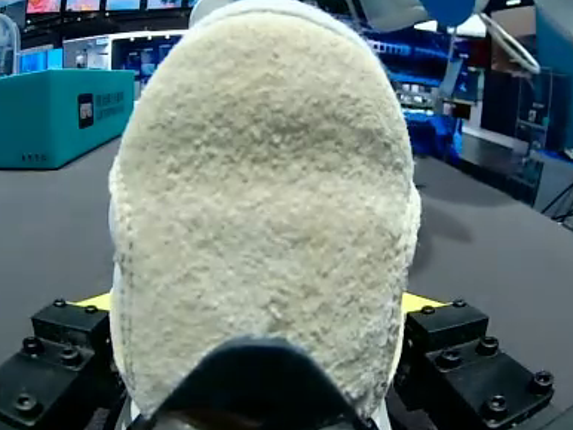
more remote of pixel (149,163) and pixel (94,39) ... pixel (94,39)
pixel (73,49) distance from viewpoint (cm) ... 382
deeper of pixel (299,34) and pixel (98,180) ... pixel (98,180)
